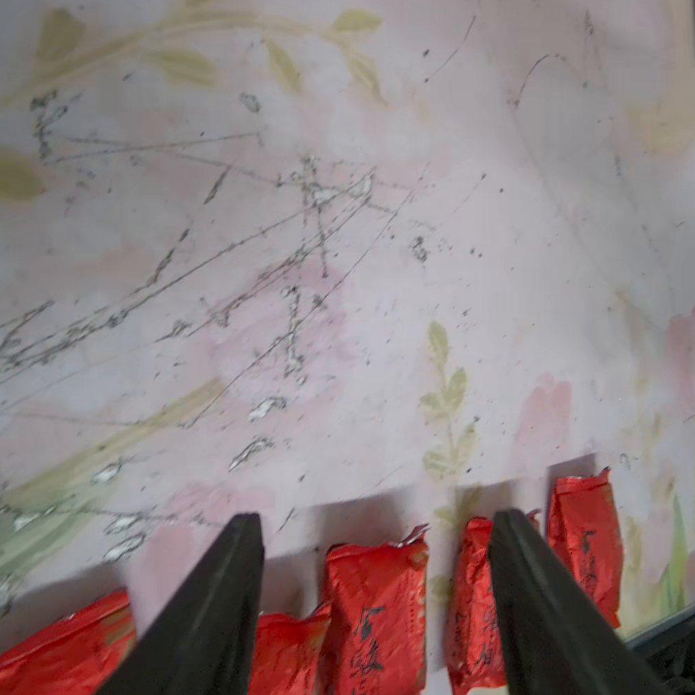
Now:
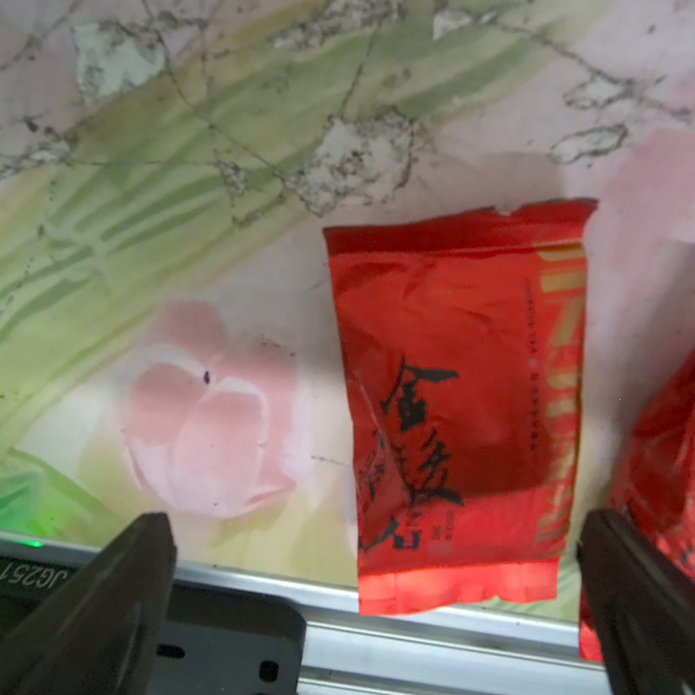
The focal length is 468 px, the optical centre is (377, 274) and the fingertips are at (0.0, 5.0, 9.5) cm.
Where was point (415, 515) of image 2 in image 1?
out of view
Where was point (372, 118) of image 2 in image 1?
out of view
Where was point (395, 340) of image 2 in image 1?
out of view
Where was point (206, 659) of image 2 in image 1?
out of view
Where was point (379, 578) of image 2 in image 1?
out of view
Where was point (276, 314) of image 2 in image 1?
out of view
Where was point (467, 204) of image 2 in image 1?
[55, 606]
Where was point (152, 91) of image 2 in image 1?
out of view
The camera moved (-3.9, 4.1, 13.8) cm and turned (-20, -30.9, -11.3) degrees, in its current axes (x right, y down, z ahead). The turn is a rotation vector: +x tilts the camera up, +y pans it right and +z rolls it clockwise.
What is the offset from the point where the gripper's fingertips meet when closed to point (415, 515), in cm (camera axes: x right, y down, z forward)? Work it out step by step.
Same point in image 1: out of view, so can't triangulate
Depth by eye ≈ 10.6 cm
Right of the camera ≈ 0.9 cm
Down from the camera ≈ 5.1 cm
From the fingertips = (right, down, depth) − fingertips = (0.9, 5.1, 10.6) − (0.0, 5.0, 9.5) = (0.9, 0.1, 1.1) cm
Would the fingertips close on that exact spot? maybe
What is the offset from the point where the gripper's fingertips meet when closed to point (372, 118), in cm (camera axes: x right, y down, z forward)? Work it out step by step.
Same point in image 1: out of view, so can't triangulate
Depth by eye ≈ 9.7 cm
Right of the camera ≈ -0.1 cm
Down from the camera ≈ -3.0 cm
From the fingertips = (right, down, depth) − fingertips = (-0.1, -3.0, 9.7) − (0.0, 5.0, 9.5) = (-0.1, -8.0, 0.2) cm
Would the fingertips close on that exact spot? no
